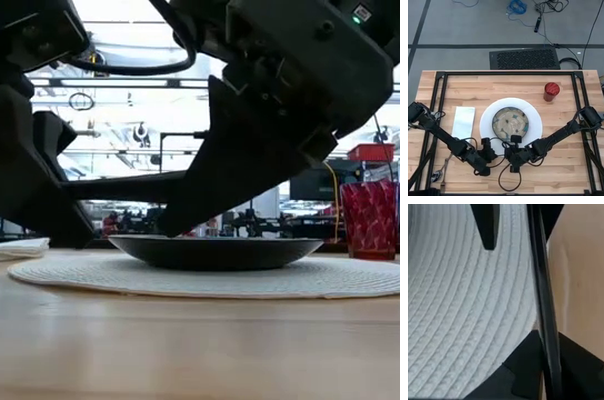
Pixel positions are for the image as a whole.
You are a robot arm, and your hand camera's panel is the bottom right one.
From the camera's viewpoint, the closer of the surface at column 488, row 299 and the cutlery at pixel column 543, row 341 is the cutlery at pixel column 543, row 341.
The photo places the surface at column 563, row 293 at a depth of 146 mm.
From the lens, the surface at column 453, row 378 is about 132 mm away.
